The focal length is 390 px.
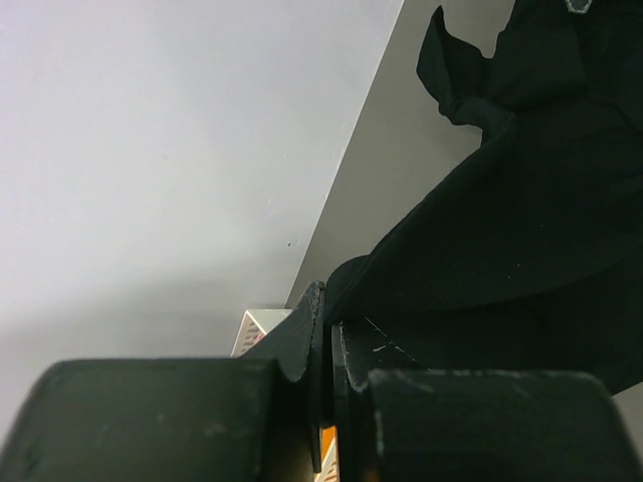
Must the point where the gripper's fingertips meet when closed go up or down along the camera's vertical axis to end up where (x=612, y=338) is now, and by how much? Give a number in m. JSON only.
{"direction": "down", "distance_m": 0.056}

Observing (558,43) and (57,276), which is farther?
(57,276)

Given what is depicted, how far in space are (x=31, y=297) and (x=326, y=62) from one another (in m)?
0.462

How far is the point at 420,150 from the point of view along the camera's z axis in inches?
19.57

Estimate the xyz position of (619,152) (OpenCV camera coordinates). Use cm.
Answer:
(22.9, -7.0, 30.3)

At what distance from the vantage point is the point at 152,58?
0.413 metres

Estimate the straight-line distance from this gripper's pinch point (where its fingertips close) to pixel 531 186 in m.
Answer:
0.239

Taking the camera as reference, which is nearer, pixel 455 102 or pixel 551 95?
pixel 551 95

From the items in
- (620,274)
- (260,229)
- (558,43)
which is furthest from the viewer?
(260,229)

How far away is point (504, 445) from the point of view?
0.098ft

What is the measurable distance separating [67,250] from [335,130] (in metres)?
0.381

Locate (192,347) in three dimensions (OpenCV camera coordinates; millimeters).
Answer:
(-206, 163, 599)

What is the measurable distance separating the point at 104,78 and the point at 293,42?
0.225 meters

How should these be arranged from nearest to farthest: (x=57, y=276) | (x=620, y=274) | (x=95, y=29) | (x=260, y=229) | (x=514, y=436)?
(x=514, y=436), (x=620, y=274), (x=95, y=29), (x=57, y=276), (x=260, y=229)

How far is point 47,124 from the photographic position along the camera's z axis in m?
0.386

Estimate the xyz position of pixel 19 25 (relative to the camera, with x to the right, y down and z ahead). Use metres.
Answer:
(-0.274, -0.193, 0.347)

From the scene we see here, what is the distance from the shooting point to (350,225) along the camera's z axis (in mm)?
577

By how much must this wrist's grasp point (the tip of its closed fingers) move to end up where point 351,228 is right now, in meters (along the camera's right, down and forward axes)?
(0.035, -0.038, 0.426)

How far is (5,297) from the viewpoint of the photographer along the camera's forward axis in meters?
0.427

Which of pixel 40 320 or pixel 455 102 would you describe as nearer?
pixel 455 102

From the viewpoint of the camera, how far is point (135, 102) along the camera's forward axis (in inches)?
16.61

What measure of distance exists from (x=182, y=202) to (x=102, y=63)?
173 millimetres

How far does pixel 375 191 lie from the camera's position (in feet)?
1.793

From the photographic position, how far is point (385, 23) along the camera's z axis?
0.554 metres

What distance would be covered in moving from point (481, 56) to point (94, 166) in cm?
41.7

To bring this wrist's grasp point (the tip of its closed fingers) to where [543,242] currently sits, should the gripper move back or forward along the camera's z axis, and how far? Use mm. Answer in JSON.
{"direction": "forward", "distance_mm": 140}

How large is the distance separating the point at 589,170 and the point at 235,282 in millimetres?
465
